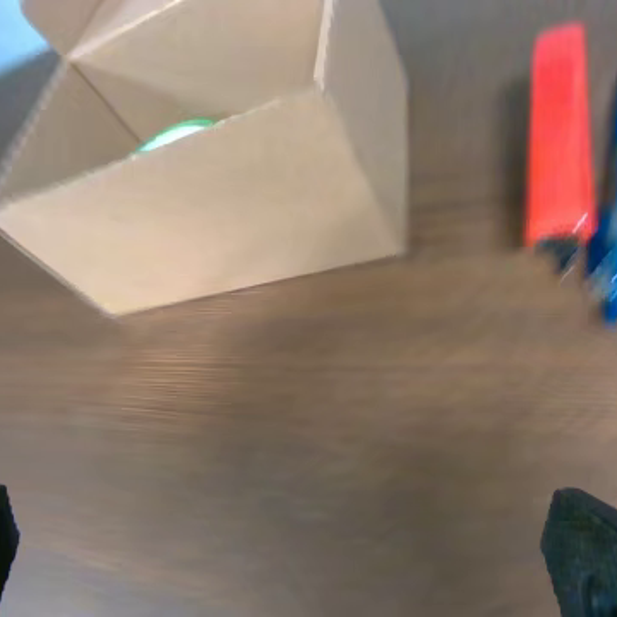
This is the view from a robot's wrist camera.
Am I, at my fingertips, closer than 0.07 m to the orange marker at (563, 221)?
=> No.
